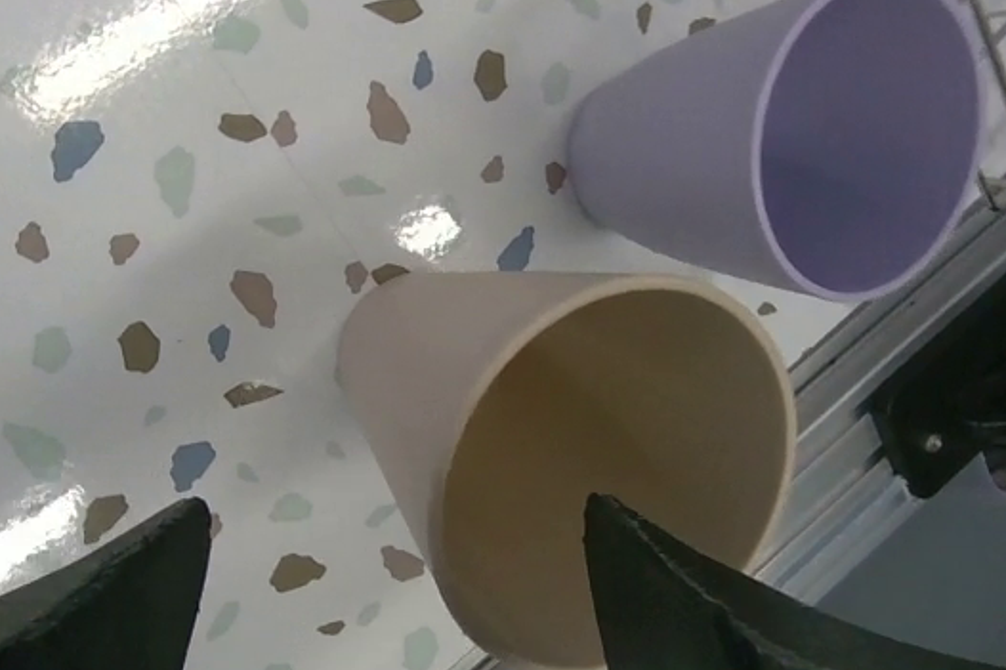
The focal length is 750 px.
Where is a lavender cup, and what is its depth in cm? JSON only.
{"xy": [791, 147], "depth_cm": 23.7}
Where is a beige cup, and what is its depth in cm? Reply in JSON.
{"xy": [462, 396], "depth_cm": 13.1}
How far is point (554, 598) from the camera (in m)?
0.17
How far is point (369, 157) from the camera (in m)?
0.24
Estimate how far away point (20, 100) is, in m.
0.20
